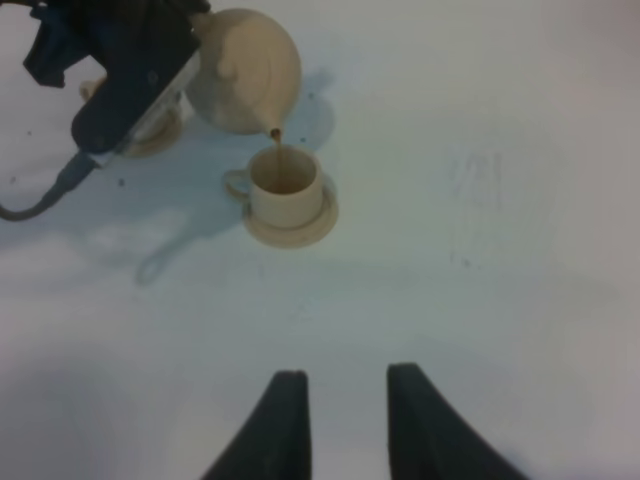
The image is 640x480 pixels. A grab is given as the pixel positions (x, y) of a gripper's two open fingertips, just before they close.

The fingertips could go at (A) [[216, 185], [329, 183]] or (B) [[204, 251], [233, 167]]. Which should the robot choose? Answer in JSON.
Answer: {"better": "A", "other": "off_balance"}

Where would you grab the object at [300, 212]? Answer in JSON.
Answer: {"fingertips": [[216, 190], [329, 190]]}

